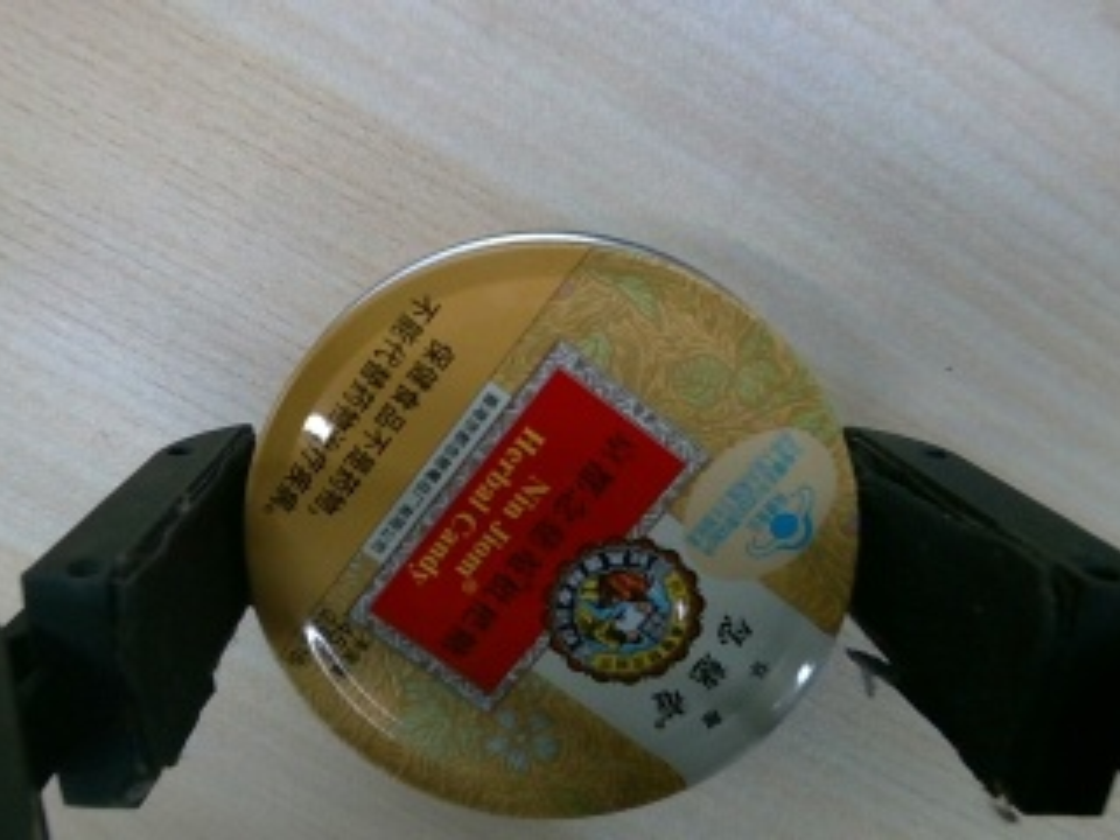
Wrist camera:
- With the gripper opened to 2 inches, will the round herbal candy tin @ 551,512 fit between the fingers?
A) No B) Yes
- A) No
